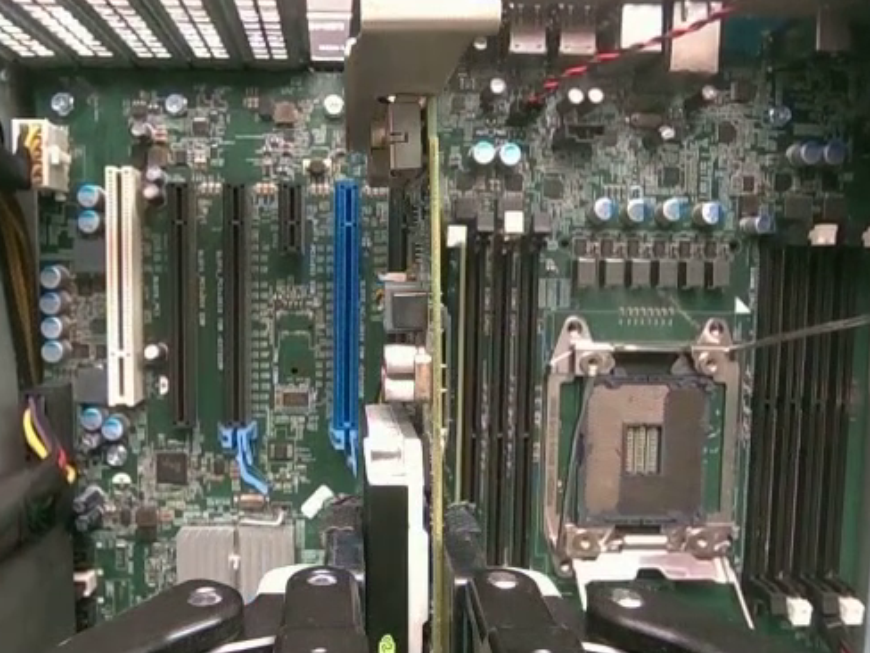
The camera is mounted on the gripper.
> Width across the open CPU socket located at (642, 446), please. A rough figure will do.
8 cm
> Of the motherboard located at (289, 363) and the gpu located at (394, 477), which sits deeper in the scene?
the motherboard
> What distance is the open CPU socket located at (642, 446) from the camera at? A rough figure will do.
27 cm
